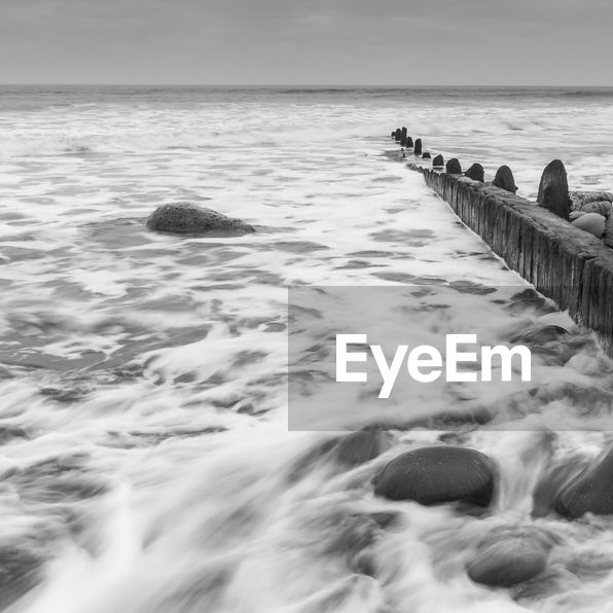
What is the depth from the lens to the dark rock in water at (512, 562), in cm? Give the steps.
Edge pixels: (466, 573), (548, 552)
True size parallel to the image plane ≈ 23.2 cm
Size in pixels = √((548 − 466)² + (573 − 552)²) = 85 px
Focal length ≈ 840 px
Distance = focal length × true size / size in pixels = 840 × 23.2 / 85 = 229.3 cm
